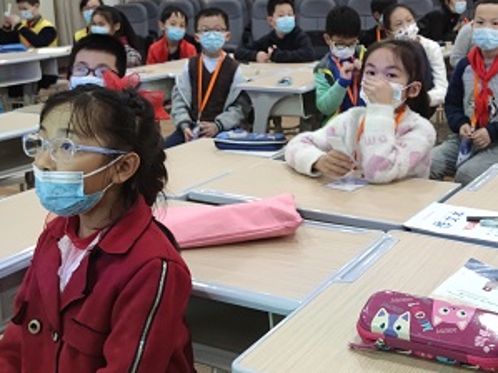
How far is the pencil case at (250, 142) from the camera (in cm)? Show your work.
Edges: (214, 138), (287, 143)
Real span ≈ 23.4 cm
Span in the image = √((287 - 214)² + (143 - 138)²) = 73 px
Focal length ≈ 690 px
Depth = focal length · real span / span in the image = 690 · 23.4 / 73 = 221.2 cm
